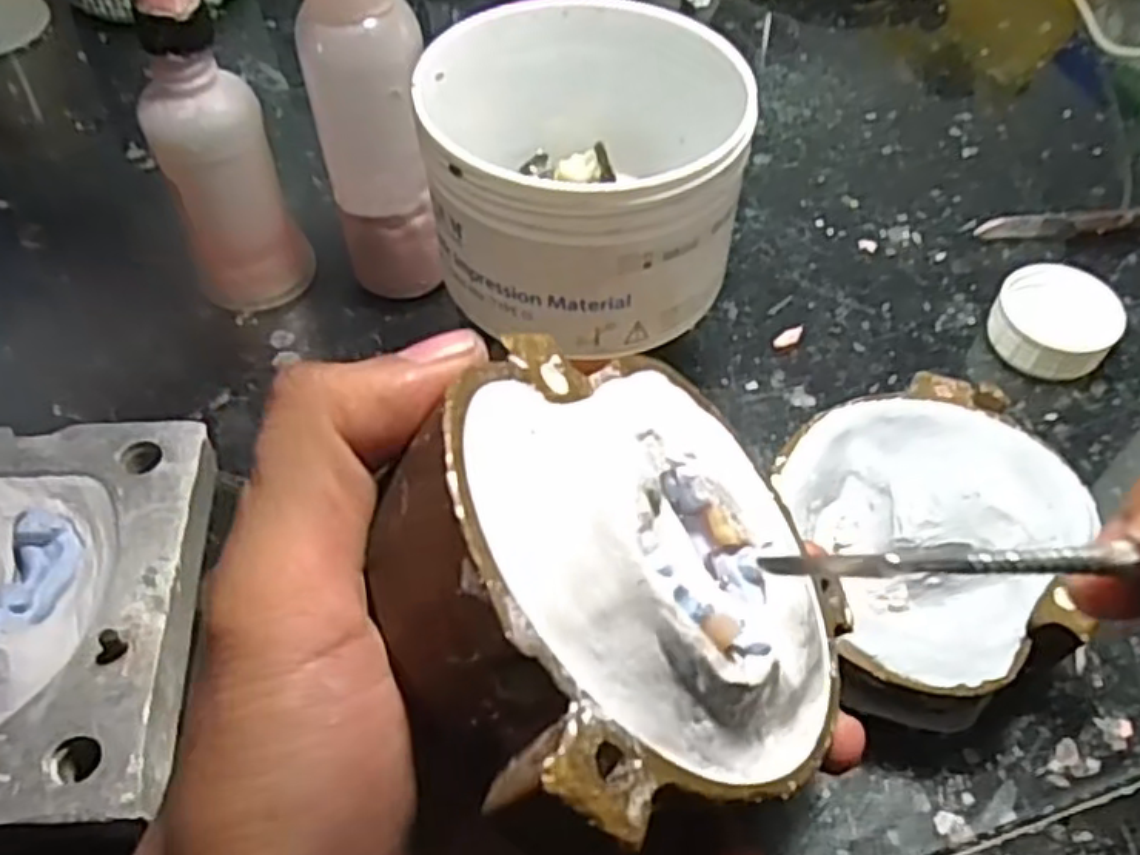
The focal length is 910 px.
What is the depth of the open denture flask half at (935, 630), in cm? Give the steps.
Opposite edges: (863, 398), (969, 728)
Real size ≈ 10.6 cm
Size in pixels = sqrt((969 - 863)^2 + (728 - 398)^2) = 347 px
Depth = focal length * real size / size in pixels = 910 * 10.6 / 347 = 27.8 cm
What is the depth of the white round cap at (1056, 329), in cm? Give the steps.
Opposite edges: (986, 322), (1127, 322)
Real size ≈ 5.3 cm
Size in pixels = 1127 - 986 = 141 px
Depth = focal length * real size / size in pixels = 910 * 5.3 / 141 = 34.2 cm
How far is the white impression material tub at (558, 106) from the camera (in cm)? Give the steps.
Opposite edges: (583, 0), (583, 361)
Real size ≈ 10.8 cm
Size in pixels = 361 - 0 = 361 px
Depth = focal length * real size / size in pixels = 910 * 10.8 / 361 = 27.2 cm
